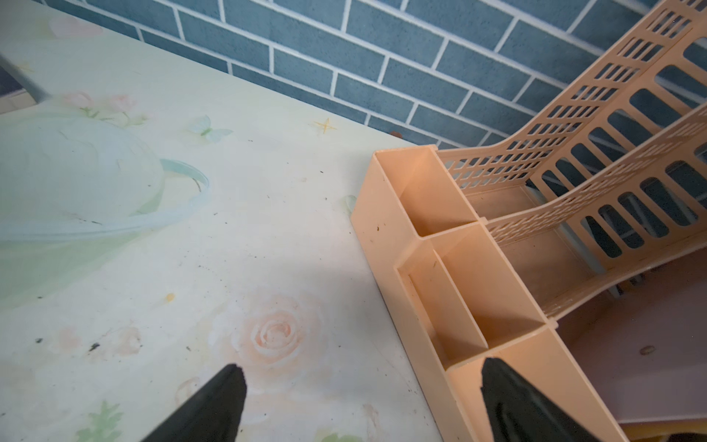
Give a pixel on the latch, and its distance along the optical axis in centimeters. There isn't a latch in this view.
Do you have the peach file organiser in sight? yep
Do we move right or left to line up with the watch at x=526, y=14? There isn't a watch in this view.
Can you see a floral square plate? nope
